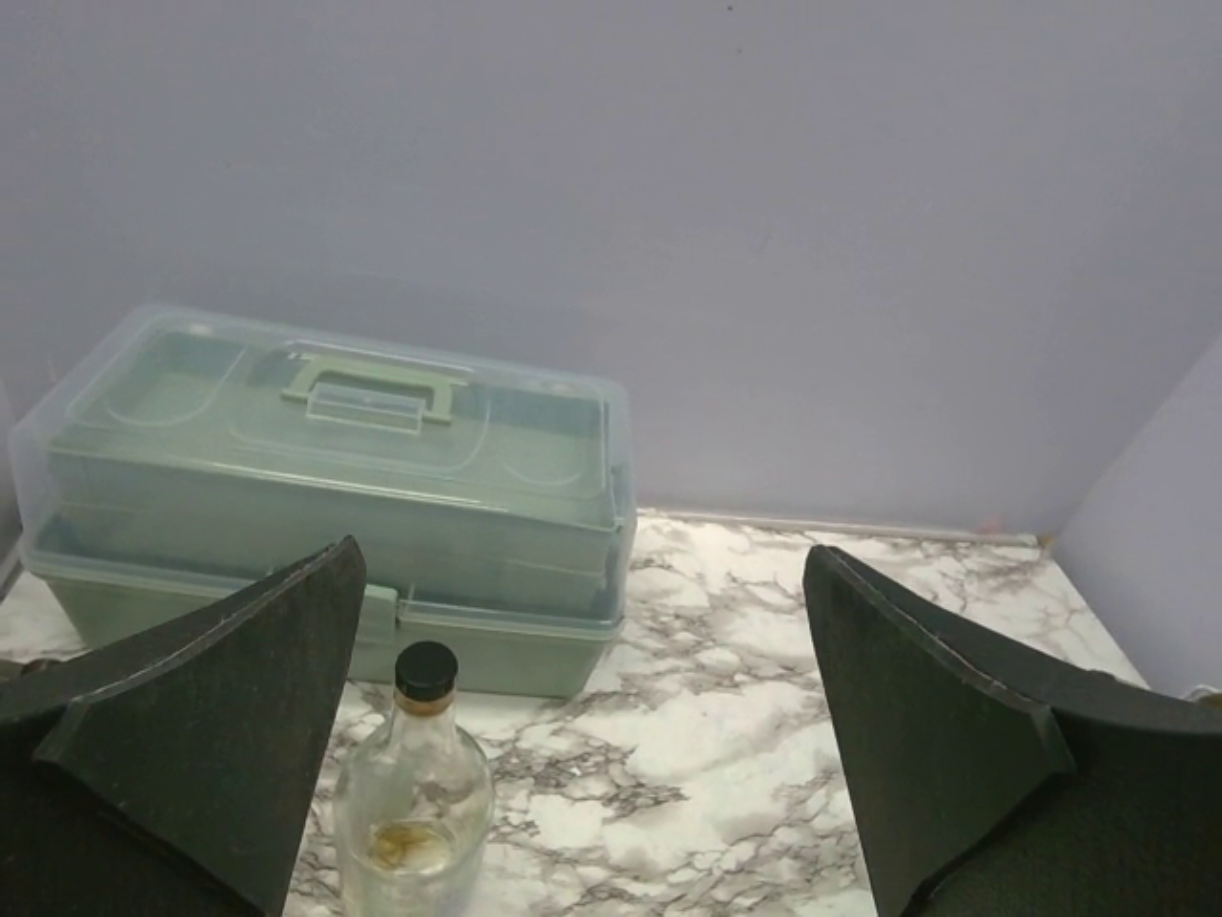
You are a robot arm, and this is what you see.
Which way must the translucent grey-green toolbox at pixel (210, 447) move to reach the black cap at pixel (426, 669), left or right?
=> right
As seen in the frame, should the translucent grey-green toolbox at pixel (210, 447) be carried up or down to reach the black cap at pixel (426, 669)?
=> down
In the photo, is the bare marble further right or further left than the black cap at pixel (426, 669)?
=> right
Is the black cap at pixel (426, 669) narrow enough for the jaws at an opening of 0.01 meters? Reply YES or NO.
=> NO
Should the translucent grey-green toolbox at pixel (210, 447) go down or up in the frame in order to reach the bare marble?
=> down
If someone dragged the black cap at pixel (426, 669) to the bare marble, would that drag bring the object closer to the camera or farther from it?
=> farther
